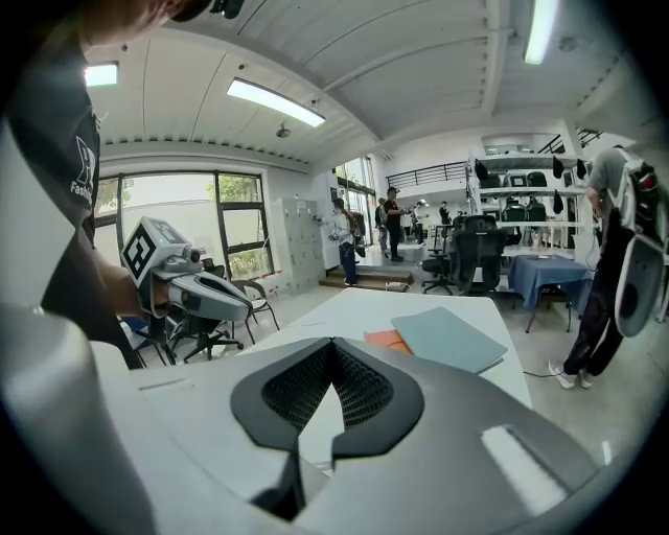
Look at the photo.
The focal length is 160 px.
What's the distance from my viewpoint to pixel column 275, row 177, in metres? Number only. 3.01
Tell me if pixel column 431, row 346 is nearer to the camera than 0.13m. no
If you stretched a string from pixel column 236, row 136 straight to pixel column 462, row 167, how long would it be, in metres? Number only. 7.99
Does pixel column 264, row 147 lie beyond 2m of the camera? yes
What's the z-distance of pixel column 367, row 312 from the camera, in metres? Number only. 0.59
